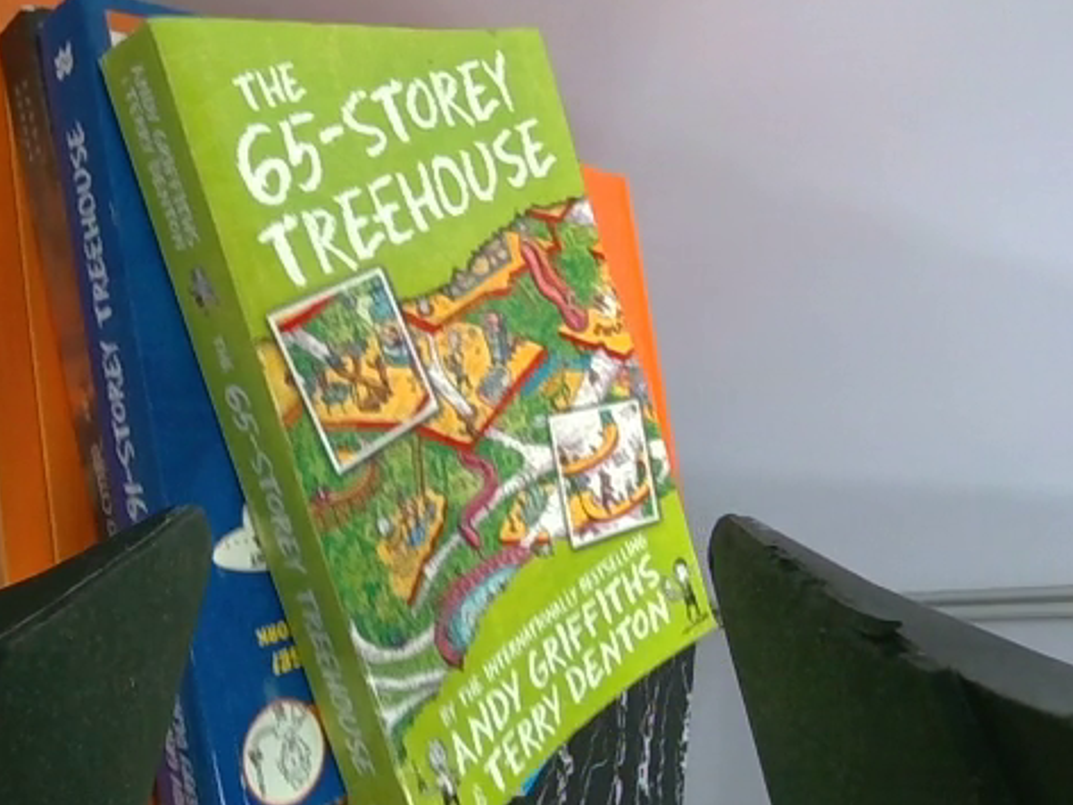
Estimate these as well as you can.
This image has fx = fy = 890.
A ruler laid along the green book at pixel (367,205) would read about 19.5 centimetres.
Between the blue book at pixel (246,769) and the green book at pixel (367,205), the distance is 13.4 centimetres.
